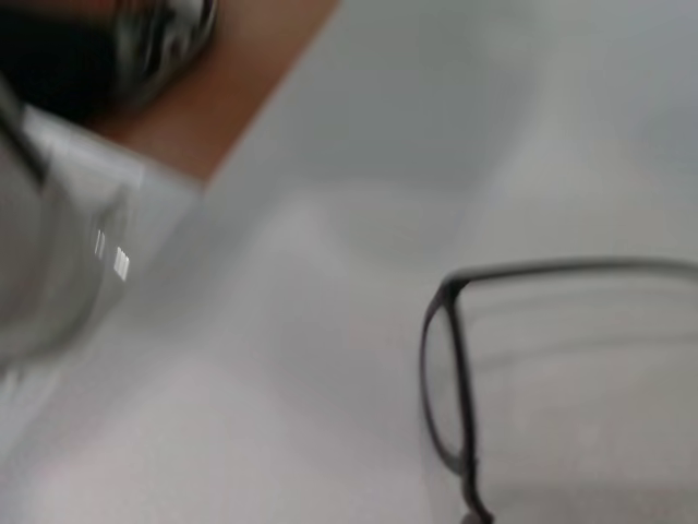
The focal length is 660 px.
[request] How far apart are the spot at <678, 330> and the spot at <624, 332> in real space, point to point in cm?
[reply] That's roughly 2.5 cm.
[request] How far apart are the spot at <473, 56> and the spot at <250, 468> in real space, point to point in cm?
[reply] That's roughly 22.1 cm.
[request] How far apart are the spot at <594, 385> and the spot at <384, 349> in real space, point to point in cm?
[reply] That's roughly 9.0 cm.
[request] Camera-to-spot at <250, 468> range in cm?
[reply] Approximately 24.7 cm.
